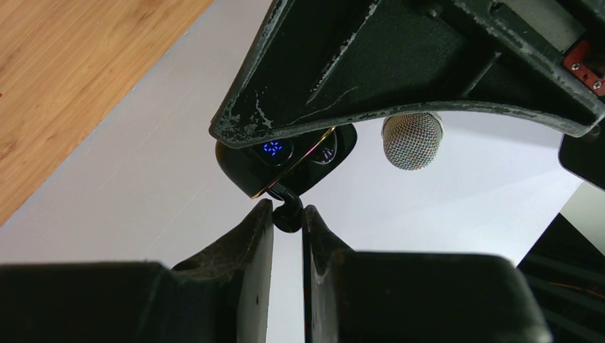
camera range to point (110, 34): 0.453 meters
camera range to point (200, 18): 0.636 meters
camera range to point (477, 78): 0.091 meters
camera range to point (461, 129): 0.713 meters
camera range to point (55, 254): 0.598 meters
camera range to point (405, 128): 0.232 meters
